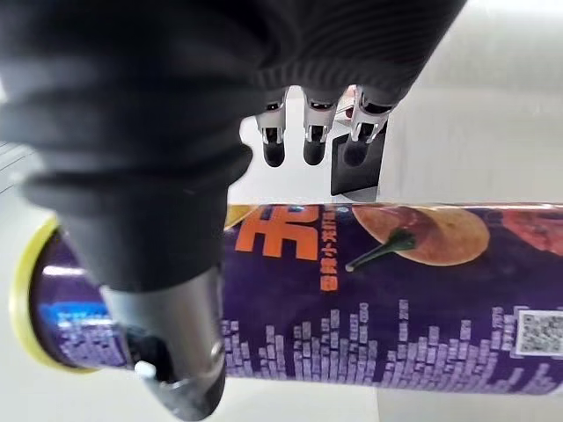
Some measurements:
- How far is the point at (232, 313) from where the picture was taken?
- 0.087 meters
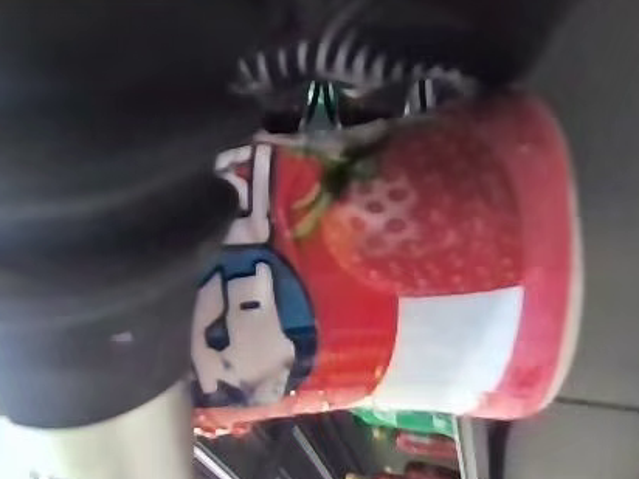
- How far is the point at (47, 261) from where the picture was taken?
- 0.070 meters
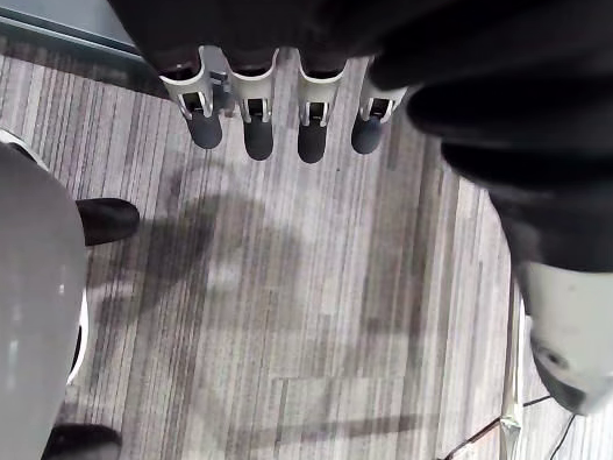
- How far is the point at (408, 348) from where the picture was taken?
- 0.749 meters
